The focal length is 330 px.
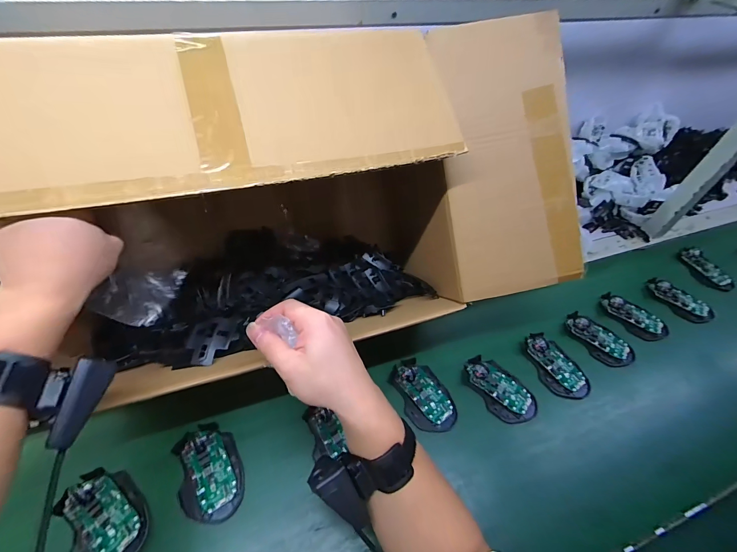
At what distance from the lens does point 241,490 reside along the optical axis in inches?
16.66

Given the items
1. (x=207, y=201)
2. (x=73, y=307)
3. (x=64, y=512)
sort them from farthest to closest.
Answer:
(x=207, y=201)
(x=64, y=512)
(x=73, y=307)

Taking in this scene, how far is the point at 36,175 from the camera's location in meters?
0.299

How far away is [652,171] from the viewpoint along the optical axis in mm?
802

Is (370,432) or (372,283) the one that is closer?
(370,432)

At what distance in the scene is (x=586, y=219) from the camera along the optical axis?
0.795 m

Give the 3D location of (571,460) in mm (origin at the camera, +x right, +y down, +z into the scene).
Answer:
(293, 266, 480)

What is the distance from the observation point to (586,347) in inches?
22.48

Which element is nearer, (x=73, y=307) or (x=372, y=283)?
(x=73, y=307)

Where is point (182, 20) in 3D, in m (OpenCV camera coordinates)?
(-0.280, -0.384, 0.500)

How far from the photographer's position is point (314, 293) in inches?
17.49

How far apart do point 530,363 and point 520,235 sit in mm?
220

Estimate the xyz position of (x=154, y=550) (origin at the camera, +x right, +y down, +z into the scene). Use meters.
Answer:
(-0.246, 0.315, 0.382)

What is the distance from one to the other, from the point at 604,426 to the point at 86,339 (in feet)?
2.463

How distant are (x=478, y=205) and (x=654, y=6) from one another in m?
0.608

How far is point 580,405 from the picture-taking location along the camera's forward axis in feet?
1.685

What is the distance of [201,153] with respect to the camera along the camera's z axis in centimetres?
31.3

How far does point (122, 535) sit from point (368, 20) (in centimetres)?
75.8

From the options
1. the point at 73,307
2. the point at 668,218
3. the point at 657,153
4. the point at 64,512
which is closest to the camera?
the point at 73,307

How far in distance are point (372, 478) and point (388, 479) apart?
0.019 metres

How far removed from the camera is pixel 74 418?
10.73 inches

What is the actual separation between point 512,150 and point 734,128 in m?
0.536

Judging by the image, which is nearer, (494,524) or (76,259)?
(76,259)
